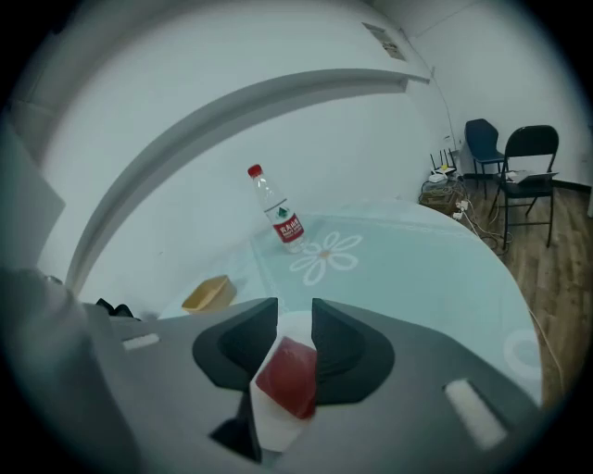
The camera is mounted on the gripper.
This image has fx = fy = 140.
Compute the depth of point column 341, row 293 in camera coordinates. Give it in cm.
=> around 17.8 cm
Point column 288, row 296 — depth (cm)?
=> around 22.7 cm
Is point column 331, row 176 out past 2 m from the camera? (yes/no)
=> no
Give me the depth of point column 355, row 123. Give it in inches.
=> around 33.8 in
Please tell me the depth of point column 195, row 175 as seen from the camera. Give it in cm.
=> around 74.2 cm
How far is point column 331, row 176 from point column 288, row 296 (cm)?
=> around 88.5 cm
